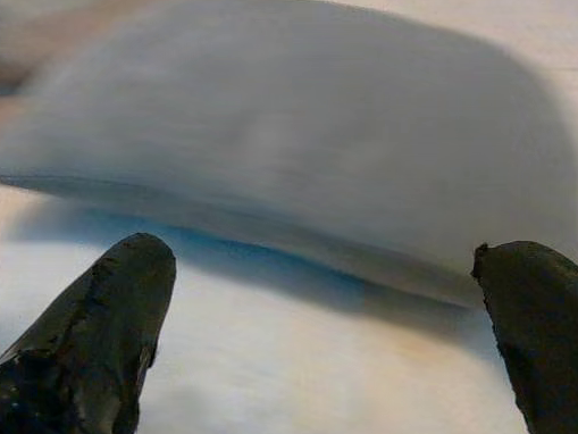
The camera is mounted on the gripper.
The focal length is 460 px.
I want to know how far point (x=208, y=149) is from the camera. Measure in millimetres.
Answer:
282
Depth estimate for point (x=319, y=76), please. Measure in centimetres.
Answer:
30.2
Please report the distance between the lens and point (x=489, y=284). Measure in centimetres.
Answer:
9.7
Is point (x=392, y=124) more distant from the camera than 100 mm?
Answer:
Yes
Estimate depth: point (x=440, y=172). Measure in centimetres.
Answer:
26.5
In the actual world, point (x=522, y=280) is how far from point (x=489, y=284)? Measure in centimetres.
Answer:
1.2
